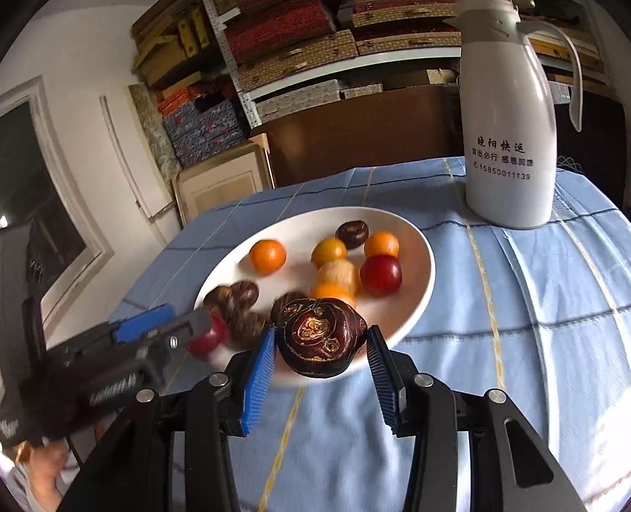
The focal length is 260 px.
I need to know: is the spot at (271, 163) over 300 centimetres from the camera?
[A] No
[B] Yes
[A] No
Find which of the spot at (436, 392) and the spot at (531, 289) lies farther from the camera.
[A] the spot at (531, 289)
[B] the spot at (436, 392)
[A] the spot at (531, 289)
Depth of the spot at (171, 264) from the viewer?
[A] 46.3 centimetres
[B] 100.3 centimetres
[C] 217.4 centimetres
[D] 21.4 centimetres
[A] 46.3 centimetres
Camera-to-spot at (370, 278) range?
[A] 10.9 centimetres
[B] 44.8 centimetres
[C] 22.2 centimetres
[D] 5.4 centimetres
[C] 22.2 centimetres
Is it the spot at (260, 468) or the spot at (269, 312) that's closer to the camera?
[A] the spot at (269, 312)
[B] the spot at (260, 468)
[B] the spot at (260, 468)
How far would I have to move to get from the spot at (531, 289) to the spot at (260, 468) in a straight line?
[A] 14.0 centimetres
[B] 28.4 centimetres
[B] 28.4 centimetres
